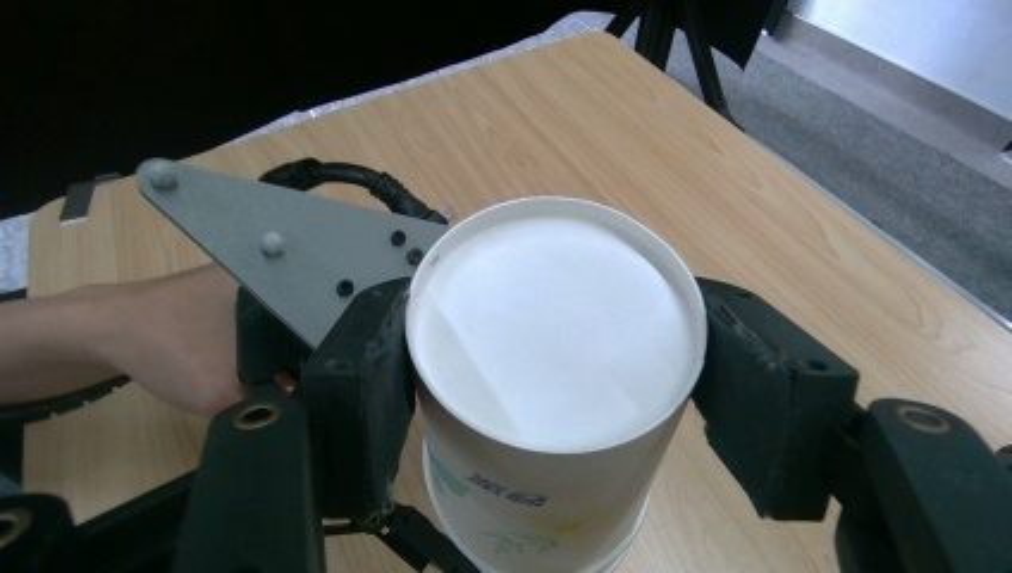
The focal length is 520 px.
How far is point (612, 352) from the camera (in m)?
0.082
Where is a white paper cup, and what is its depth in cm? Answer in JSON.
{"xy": [557, 316], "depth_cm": 8.6}
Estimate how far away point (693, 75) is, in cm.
167.8
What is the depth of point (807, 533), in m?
0.281
